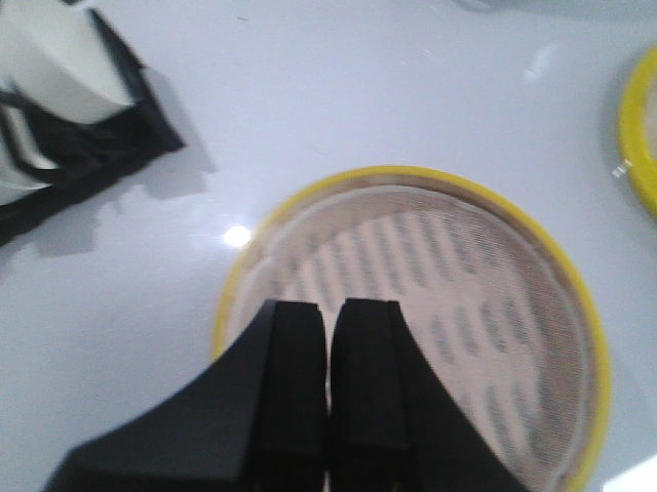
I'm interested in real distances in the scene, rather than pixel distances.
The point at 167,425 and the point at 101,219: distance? Straight line: 45cm.
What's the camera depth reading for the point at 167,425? Close to 7cm.
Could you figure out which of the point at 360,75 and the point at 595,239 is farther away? The point at 360,75, I'd say.
